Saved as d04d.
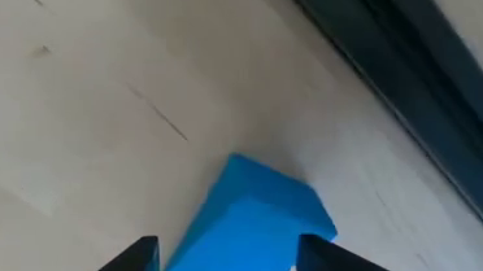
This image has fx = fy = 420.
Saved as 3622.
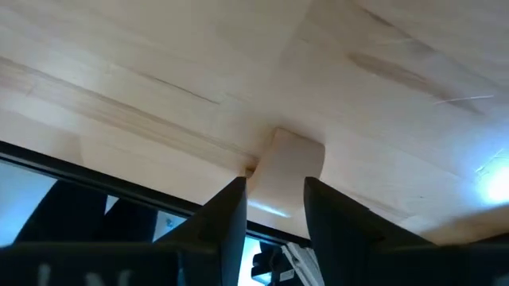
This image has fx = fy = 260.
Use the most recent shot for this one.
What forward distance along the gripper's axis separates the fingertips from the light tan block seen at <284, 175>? about 3.3 centimeters
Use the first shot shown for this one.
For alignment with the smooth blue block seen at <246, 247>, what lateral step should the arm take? right: 0.7 centimeters
